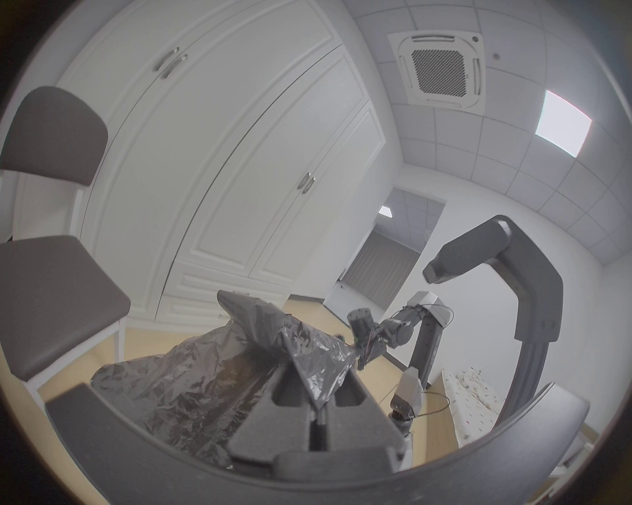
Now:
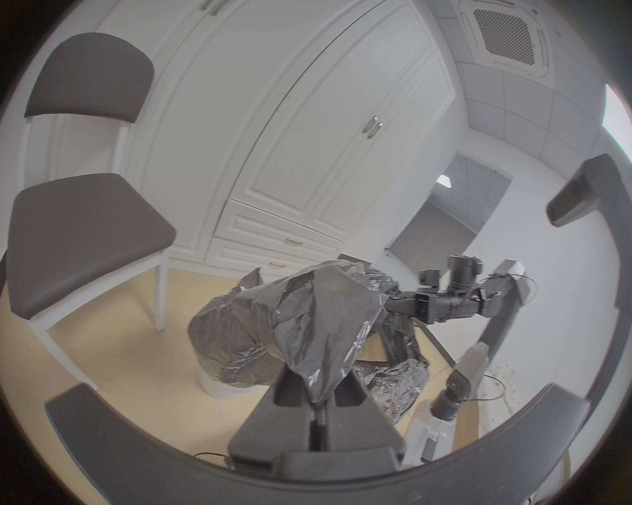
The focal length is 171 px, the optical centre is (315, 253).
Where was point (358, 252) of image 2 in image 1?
[308, 290]
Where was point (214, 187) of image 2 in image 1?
[160, 249]
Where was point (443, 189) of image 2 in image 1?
[386, 219]
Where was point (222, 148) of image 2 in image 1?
[167, 213]
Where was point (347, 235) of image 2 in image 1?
[293, 280]
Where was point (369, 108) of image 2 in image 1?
[302, 167]
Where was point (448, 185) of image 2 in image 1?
[390, 215]
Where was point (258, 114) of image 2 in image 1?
[199, 181]
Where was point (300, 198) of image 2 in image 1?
[242, 253]
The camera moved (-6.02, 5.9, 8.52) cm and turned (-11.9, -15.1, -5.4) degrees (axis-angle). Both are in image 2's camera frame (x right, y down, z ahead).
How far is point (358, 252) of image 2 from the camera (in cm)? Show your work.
Same point in image 1: (308, 290)
Lens distortion: small
Corrected for the turn = (308, 290) rotated by (11.9, 15.1, 5.4) degrees = (352, 256)
Shift in x = 352 − 358 = -6 px, too small to triangulate
Depth ≈ 237.1 cm
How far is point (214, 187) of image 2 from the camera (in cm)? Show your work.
Same point in image 1: (160, 249)
Lens distortion: too large to triangulate
Depth ≈ 56.0 cm
